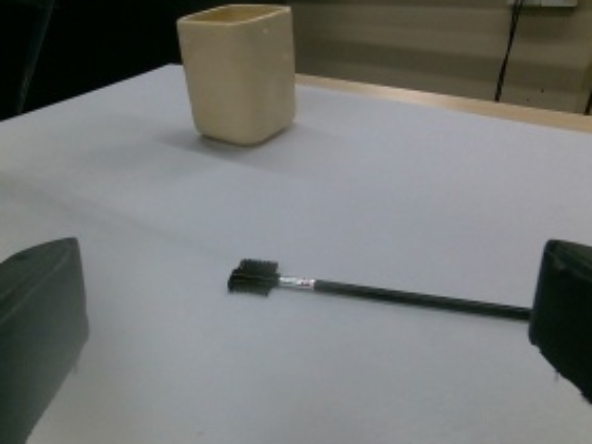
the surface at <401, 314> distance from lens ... 9.4 inches
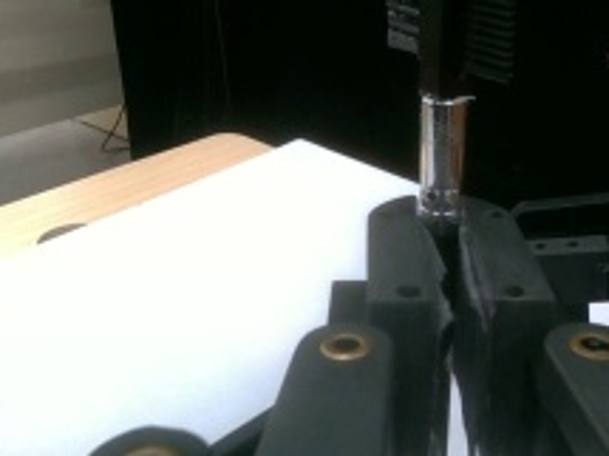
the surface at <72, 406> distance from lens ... 12.7 inches
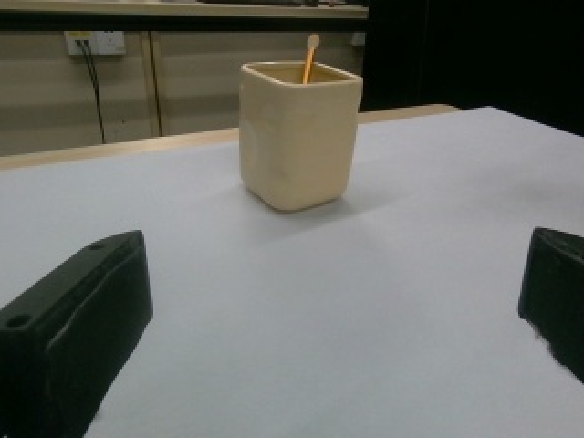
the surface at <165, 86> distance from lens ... 57.4 inches
